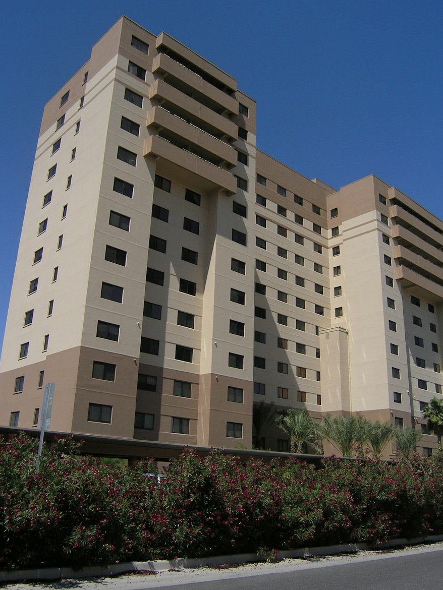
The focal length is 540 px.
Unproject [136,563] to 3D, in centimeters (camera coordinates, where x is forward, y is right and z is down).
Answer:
(1210, -188, 596)

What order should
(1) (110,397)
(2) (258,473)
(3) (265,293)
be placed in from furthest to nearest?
(3) (265,293)
(1) (110,397)
(2) (258,473)

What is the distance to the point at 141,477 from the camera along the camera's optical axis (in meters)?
14.1

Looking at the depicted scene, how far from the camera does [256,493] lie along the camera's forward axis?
1483 cm

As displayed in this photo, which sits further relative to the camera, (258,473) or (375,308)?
(375,308)

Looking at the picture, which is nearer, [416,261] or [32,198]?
[32,198]

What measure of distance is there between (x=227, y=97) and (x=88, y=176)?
1501cm

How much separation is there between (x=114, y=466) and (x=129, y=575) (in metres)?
3.08

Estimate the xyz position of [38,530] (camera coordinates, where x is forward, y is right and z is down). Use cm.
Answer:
(1045, -351, 451)

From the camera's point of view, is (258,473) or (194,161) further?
(194,161)

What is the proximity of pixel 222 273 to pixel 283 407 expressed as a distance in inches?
559

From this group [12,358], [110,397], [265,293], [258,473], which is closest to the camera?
[258,473]

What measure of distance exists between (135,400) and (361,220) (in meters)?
33.5

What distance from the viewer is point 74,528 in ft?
35.8

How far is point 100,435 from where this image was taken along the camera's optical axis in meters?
30.1

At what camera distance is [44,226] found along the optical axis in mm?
41322

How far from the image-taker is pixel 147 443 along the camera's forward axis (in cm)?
2919

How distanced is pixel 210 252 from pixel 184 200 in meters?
4.47

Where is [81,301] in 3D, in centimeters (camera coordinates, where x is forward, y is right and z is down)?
(3306, -847, 41)

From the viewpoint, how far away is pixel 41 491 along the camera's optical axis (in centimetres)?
1075

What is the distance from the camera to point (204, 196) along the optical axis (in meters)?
43.4

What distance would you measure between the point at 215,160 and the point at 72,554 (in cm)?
3632

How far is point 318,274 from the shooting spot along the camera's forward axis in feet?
185
